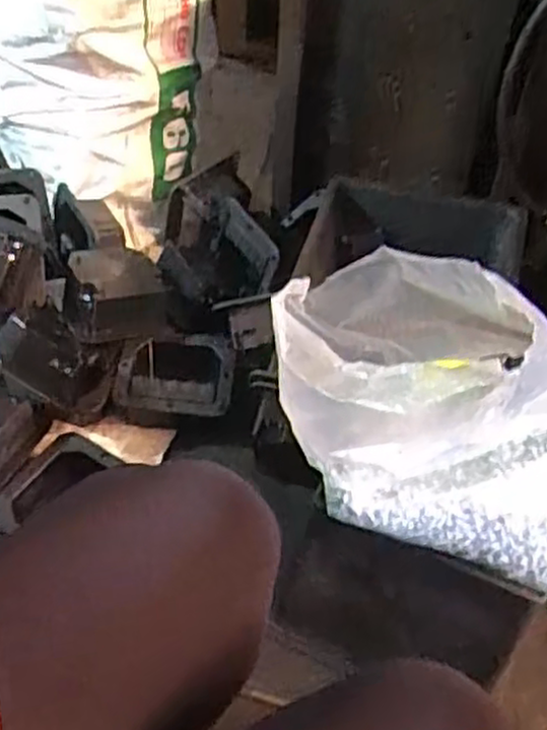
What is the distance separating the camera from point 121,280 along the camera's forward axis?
100.9 centimetres

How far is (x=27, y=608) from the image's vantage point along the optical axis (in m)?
0.399

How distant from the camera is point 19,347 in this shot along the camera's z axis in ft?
2.988

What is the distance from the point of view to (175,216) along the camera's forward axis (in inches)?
46.73

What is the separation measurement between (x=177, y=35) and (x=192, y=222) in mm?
252

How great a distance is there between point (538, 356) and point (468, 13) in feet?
2.194

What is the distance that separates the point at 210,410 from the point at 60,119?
500 mm

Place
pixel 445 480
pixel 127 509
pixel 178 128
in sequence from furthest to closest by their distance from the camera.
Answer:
pixel 178 128 > pixel 445 480 > pixel 127 509

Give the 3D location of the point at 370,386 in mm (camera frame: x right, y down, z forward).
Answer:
(63, 15, 512)

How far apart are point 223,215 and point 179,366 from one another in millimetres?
265

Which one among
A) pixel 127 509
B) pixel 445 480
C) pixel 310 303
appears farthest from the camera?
pixel 310 303

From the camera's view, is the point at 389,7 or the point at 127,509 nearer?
the point at 127,509

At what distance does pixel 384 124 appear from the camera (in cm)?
110.0

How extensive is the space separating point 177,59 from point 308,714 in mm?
989

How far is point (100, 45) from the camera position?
1070 mm

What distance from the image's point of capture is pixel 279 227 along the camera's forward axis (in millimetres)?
1223

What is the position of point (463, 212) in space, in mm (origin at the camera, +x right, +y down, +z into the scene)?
(243, -193, 1042)

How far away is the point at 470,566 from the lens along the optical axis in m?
0.603

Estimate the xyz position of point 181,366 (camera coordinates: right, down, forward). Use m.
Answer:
(-0.118, 0.002, 0.986)

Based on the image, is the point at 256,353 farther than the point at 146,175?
No

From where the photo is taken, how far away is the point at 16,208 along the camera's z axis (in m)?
0.984

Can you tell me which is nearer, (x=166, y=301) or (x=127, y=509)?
(x=127, y=509)

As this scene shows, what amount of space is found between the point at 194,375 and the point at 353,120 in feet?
1.368
